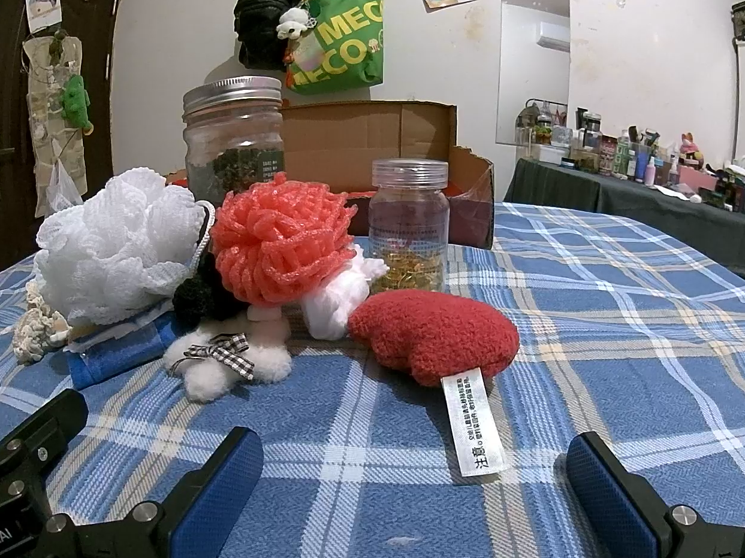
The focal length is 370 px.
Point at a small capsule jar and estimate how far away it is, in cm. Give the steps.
Location: (409, 220)
Opposite edges: (369, 226), (448, 226)
Apparent size = 448 - 369 = 79 px
Physical size ~ 4.1 cm
Distance from the camera = focal length * physical size / apparent size = 370 * 4.1 / 79 = 19.2 cm
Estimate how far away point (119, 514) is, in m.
0.074
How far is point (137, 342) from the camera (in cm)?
13.8
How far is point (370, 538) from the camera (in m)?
0.082
